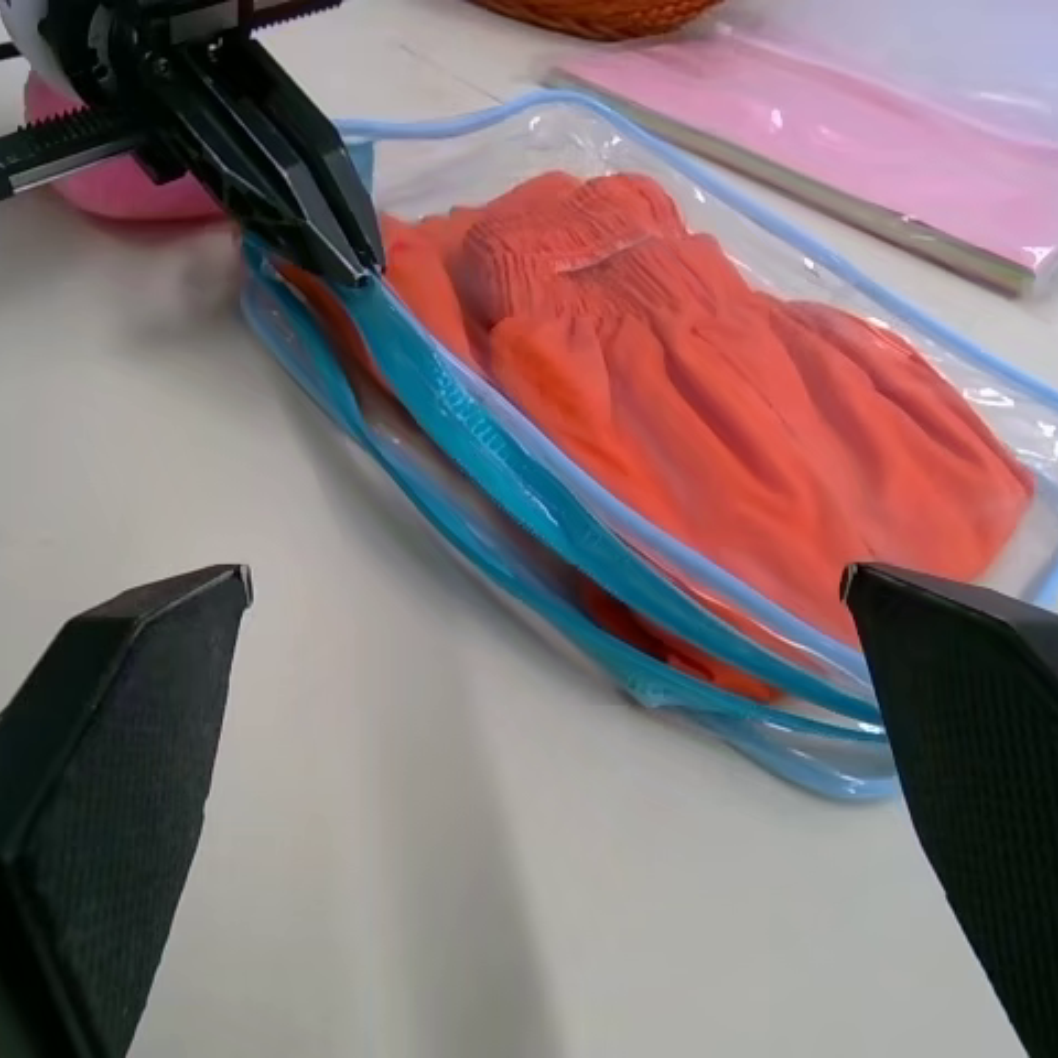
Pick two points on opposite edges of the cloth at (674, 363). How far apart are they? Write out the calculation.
Actual size ~ 19.7 cm
Endpoints: (445, 215), (987, 566)
Apparent size = sqrt((987 - 445)**2 + (566 - 215)**2) = 646 px
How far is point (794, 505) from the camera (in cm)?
21.4
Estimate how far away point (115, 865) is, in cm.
6.6
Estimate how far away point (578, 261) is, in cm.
27.3
